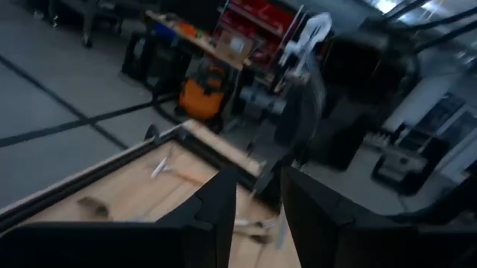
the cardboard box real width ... 387 mm.
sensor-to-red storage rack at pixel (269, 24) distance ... 3791 mm.
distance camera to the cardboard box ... 2721 mm.
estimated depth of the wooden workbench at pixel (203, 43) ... 2900 mm.
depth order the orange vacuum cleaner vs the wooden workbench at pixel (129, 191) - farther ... The orange vacuum cleaner.
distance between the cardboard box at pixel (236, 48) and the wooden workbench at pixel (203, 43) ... 462 mm.
